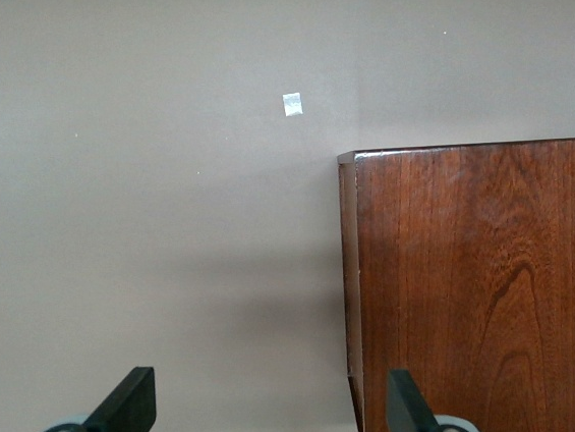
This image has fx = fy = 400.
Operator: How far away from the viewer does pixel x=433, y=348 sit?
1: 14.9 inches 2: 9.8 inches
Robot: 1
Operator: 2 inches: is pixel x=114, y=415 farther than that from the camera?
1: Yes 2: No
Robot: 1
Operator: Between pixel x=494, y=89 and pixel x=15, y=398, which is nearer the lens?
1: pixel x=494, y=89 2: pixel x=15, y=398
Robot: 1
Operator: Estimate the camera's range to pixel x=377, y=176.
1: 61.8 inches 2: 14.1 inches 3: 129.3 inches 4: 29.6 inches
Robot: 2
